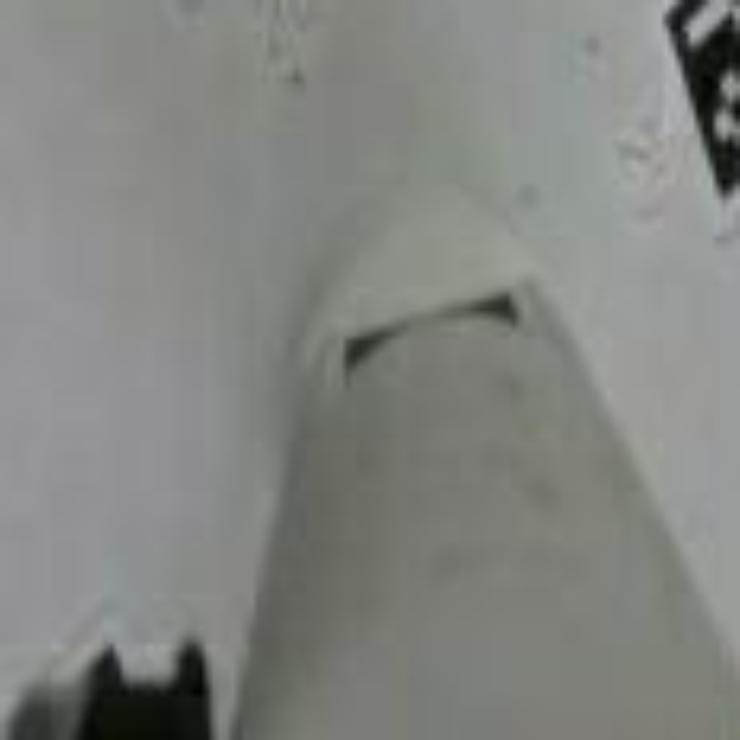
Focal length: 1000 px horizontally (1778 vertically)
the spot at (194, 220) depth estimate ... 15.9 cm
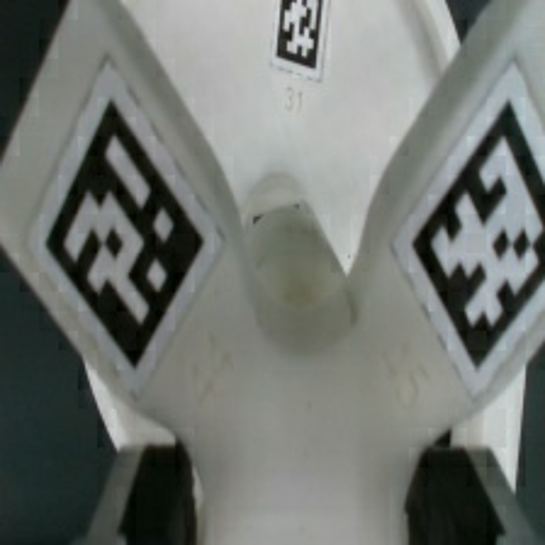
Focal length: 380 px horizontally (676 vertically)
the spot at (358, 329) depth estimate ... 6.7 cm
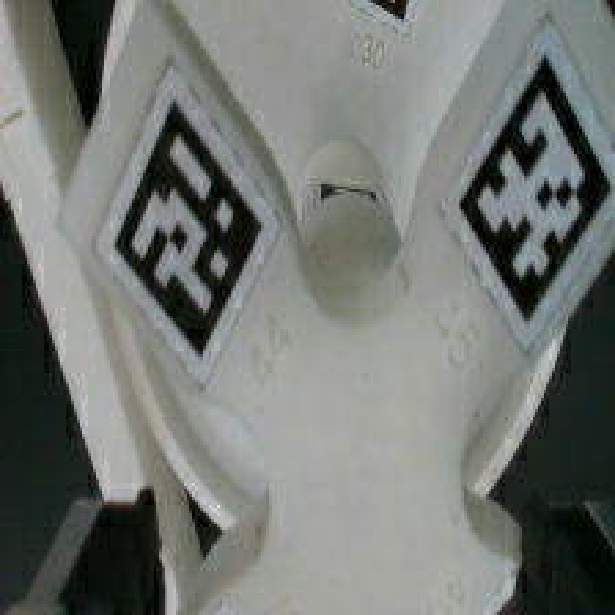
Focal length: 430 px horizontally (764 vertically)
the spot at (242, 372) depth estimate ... 8.6 cm
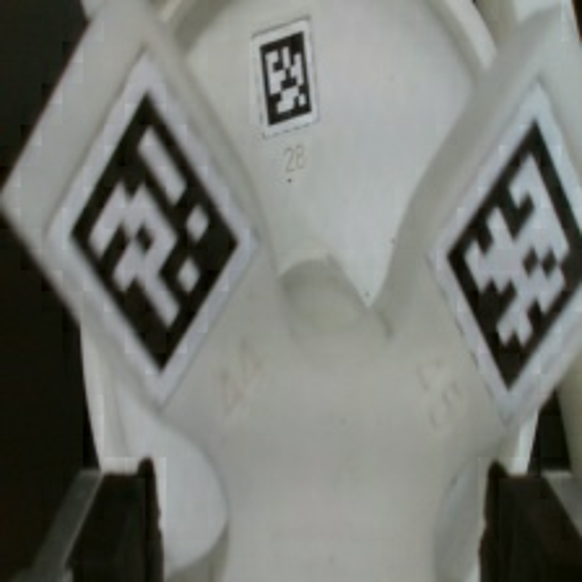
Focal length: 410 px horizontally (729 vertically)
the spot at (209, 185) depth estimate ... 6.9 cm
